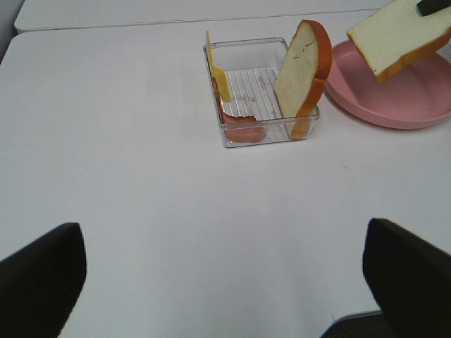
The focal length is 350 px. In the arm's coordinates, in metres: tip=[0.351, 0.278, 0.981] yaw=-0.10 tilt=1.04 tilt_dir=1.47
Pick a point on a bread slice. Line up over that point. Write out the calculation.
Bread slice: pixel (393, 38)
Spot straight below the gripper: below the image
Offset right in the image ≈ 0.225 m
Offset up in the image ≈ 0.351 m
Image right, in the arm's axes = (cos(yaw), sin(yaw)) = (cos(-0.10), sin(-0.10)) = (0.995, -0.100)
Image up, in the arm's axes = (-sin(yaw), cos(yaw)) = (0.100, 0.995)
Move = offset right · image right + offset up · image up = 0.225 · (0.995, -0.100) + 0.351 · (0.100, 0.995) = (0.259, 0.327) m
Goal = tip + move = (0.351, 0.278) + (0.259, 0.327) = (0.610, 0.605) m
Length of the move = √(0.259² + 0.327²) = 0.417 m
Lined up to begin with (within 0.02 m)? 0.417 ≥ 0.02, so no
